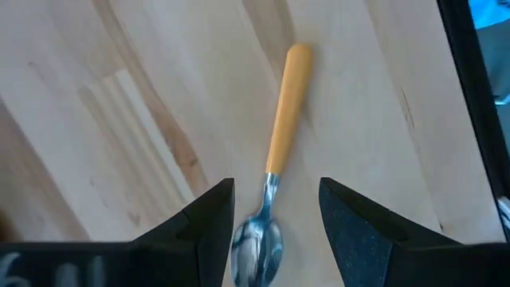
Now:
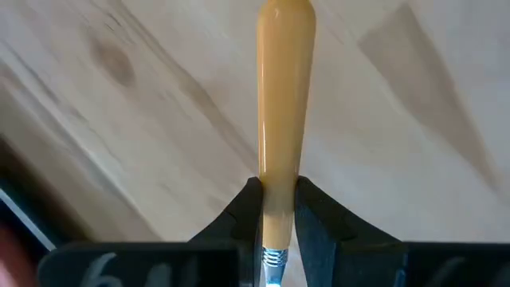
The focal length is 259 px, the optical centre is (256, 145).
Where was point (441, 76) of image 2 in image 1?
[288, 32]
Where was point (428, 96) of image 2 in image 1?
[277, 44]
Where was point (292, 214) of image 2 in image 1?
on the gripper
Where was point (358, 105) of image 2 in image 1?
[227, 37]
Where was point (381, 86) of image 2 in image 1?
[246, 27]
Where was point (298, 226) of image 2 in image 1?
on the gripper
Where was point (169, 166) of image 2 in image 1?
[44, 46]
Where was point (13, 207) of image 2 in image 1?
out of view
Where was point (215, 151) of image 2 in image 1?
[97, 44]
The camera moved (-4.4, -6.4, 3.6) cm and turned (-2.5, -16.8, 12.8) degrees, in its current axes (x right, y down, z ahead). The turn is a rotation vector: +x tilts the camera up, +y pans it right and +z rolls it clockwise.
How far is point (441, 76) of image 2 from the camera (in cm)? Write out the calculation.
Match in image 1: (288, 32)
Lens distortion: small
With the camera's turn undone = (288, 32) rotated by (2.5, 16.8, -12.8) degrees = (341, -4)
Disparity in x = 341 - 441 = -100 px
Pixels from centre = 341 - 256 = 85 px
Depth = (focal length * move right - pixels from centre * move ahead) / disparity = (259 * (-4.4) - 85 * 3.6) / (-100) = (-1139.6 - 306) / (-100) = -1445.6 / (-100) = 14.5 cm
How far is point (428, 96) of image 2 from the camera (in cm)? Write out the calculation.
Match in image 1: (277, 44)
Lens distortion: small
With the camera's turn undone = (277, 44) rotated by (2.5, 16.8, -12.8) degrees = (331, 13)
Disparity in x = 331 - 428 = -97 px
Pixels from centre = 331 - 256 = 75 px
Depth = (focal length * move right - pixels from centre * move ahead) / disparity = (259 * (-4.4) - 75 * 3.6) / (-97) = (-1139.6 - 270) / (-97) = -1409.6 / (-97) = 14.5 cm
